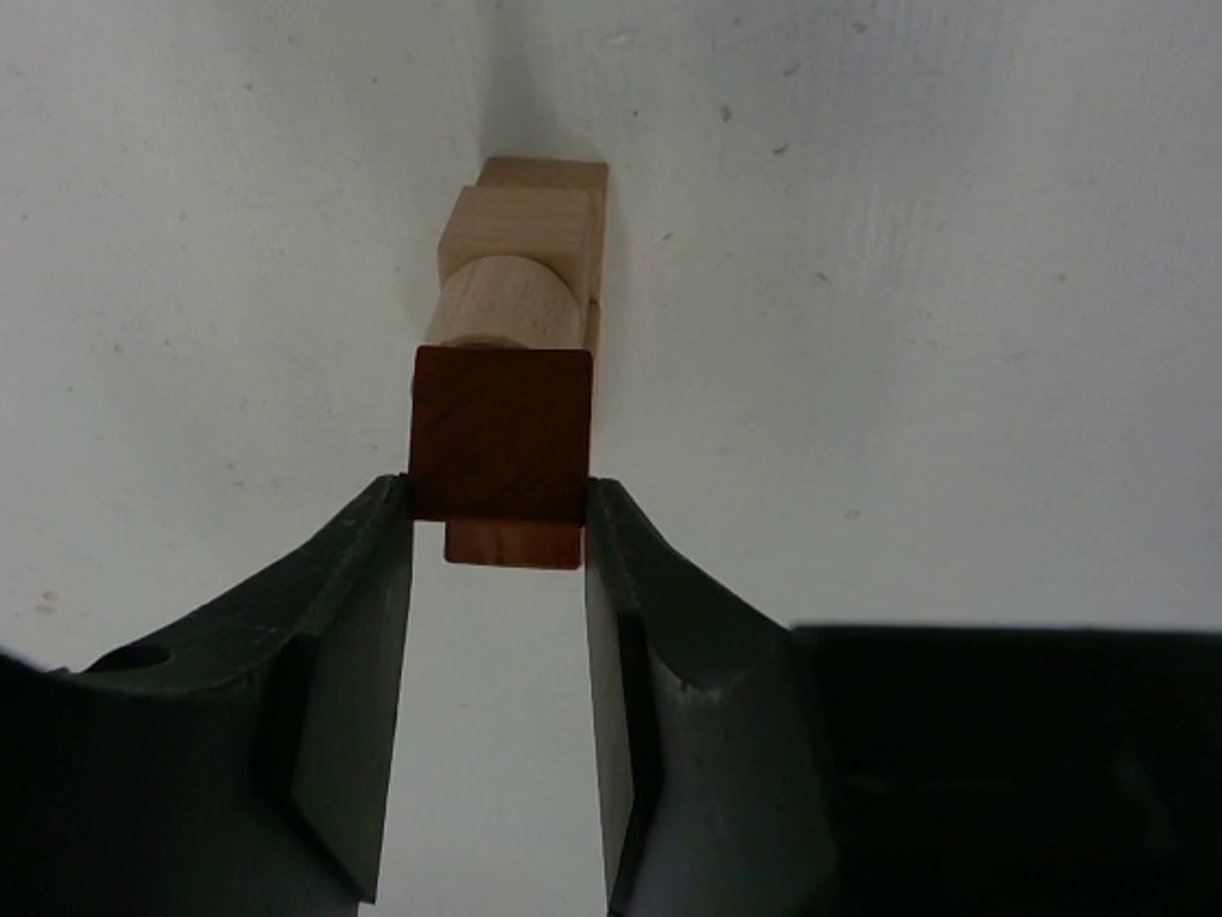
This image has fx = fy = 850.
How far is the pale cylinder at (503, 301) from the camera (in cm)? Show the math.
Actual size ≈ 2.8 cm
Edge pixels: (440, 300), (578, 303)
Size in pixels = √((578 - 440)² + (303 - 300)²) = 138 px
Distance from the camera = focal length · actual size / size in pixels = 850 · 2.8 / 138 = 17.2 cm
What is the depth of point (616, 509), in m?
0.125
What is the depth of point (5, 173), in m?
0.225
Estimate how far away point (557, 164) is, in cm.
20.8
